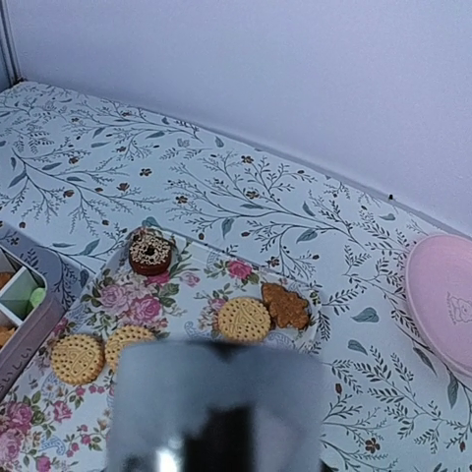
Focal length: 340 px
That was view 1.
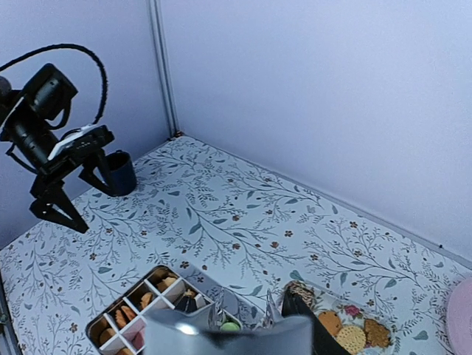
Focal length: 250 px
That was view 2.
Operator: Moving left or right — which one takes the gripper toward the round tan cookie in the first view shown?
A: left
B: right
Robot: A
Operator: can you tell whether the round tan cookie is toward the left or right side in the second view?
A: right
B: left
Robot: A
